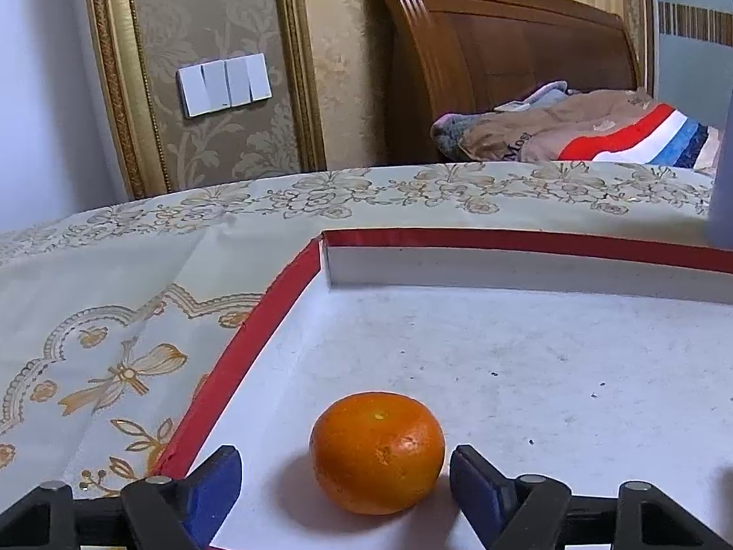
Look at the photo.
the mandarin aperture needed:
4.4 centimeters
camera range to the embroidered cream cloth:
26.8 centimeters
